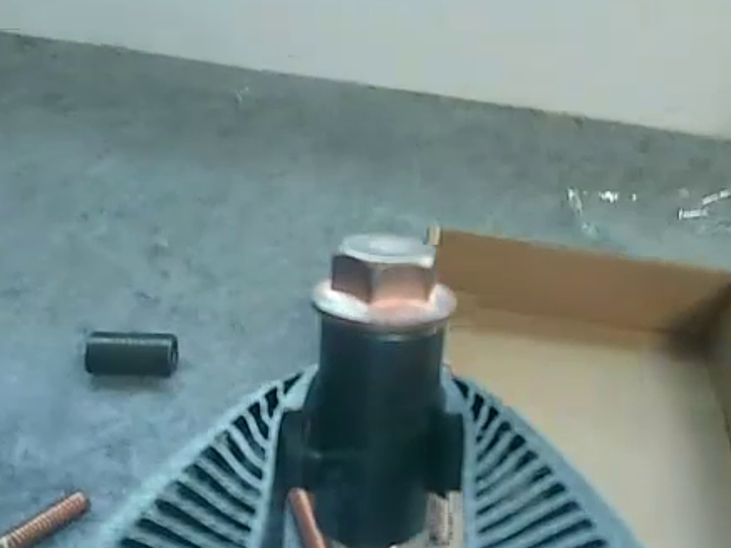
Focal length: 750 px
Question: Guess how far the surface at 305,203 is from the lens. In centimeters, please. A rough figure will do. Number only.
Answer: 42

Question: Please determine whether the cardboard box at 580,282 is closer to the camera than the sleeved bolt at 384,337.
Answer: Nope

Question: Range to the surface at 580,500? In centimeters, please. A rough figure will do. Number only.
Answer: 9

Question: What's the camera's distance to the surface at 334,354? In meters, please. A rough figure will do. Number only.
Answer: 0.11

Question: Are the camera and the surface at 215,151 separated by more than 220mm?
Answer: Yep

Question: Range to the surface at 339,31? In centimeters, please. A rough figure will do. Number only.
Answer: 48

